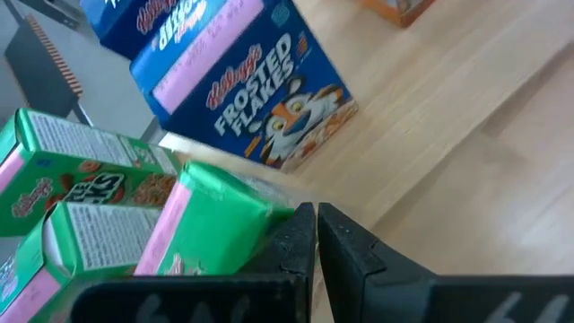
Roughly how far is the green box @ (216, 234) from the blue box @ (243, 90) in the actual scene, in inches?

2.6 in

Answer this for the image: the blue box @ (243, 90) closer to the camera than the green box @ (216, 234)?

no

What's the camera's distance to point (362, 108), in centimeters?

20.8 cm

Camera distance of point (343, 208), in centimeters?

20.1 cm

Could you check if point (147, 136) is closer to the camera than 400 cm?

yes

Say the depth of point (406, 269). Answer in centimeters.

6.0 cm

